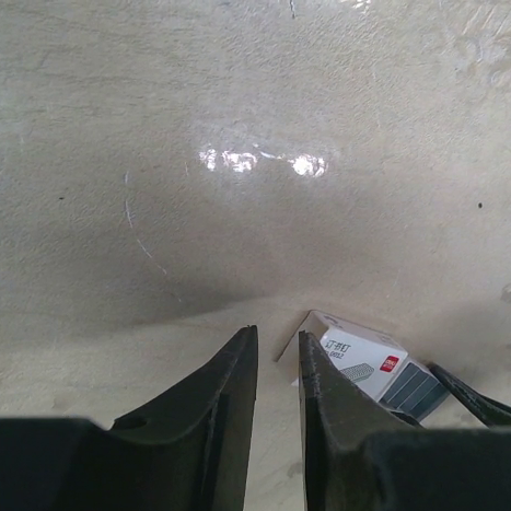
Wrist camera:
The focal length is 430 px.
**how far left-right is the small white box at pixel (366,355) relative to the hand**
Right 3.7 centimeters.

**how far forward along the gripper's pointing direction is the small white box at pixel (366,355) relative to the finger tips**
1.5 centimeters.

